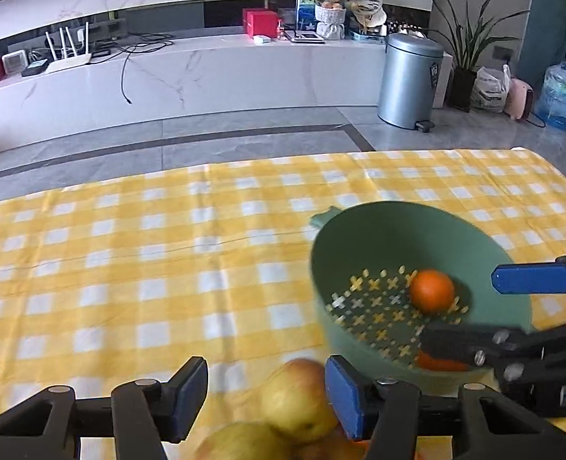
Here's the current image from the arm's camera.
Along the viewing direction, how far away is the yellow checked cloth at x=94, y=288 (centimeters)? Use a full sentence.
The yellow checked cloth at x=94, y=288 is at a depth of 37.9 cm.
By how much does the camera's distance to the surface at x=10, y=41 exceed its distance to the surface at x=329, y=232 (centimeters)? Use a full sentence.
The surface at x=10, y=41 sits deeper in the scene than the surface at x=329, y=232, by 104.1 cm.
Identify whichever of the surface at x=302, y=232 and the surface at x=283, y=119 lies farther from the camera. Use a full sentence.
Of the pair the surface at x=302, y=232 and the surface at x=283, y=119, the one farther out is the surface at x=283, y=119.
Report the depth value at the surface at x=144, y=363. Give it in centimeters. Use a full sentence.
In this image, the depth of the surface at x=144, y=363 is roughly 31.7 cm.
Say whether the surface at x=251, y=81 sits closer to the lens than the surface at x=137, y=265 does.
no
Calculate the distance from the yellow checked cloth at x=94, y=288 to the surface at x=10, y=41. Give it in centimeters. Use a full sentence.
The actual distance between the yellow checked cloth at x=94, y=288 and the surface at x=10, y=41 is close to 177.0 cm.
